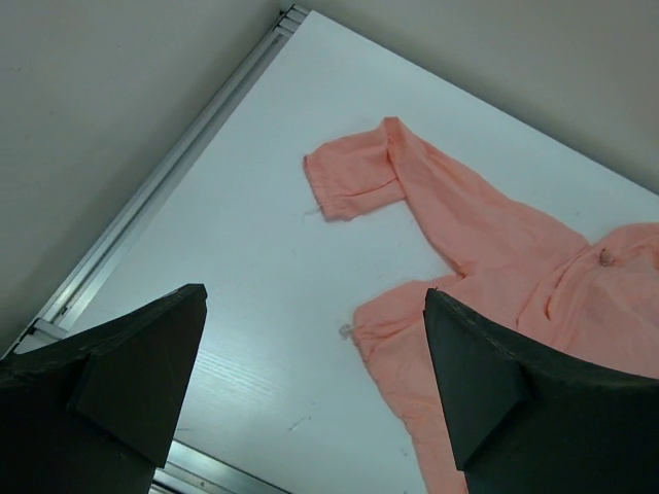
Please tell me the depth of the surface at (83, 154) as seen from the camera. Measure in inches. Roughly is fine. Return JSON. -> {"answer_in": 16}
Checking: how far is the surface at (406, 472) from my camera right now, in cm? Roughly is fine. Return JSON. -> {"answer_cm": 45}
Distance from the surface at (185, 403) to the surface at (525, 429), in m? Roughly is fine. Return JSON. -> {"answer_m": 0.42}
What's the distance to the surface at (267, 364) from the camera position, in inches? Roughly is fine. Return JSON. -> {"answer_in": 18}
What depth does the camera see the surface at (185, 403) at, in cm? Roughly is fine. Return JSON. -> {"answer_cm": 42}
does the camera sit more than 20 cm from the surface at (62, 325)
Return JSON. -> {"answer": true}
